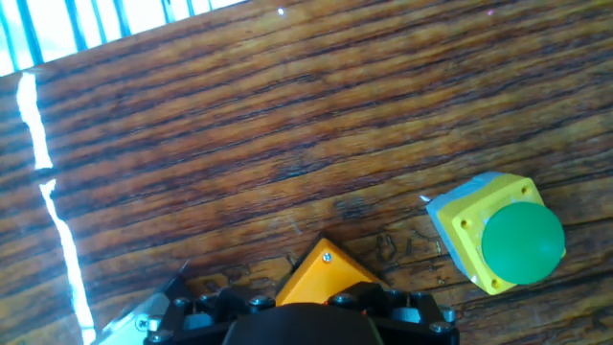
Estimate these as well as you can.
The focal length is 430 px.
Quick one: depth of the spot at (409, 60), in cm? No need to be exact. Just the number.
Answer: 38
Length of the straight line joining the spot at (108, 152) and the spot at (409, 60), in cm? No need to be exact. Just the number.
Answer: 28
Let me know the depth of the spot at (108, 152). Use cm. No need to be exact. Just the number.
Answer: 38
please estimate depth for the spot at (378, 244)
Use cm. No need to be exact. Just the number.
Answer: 40
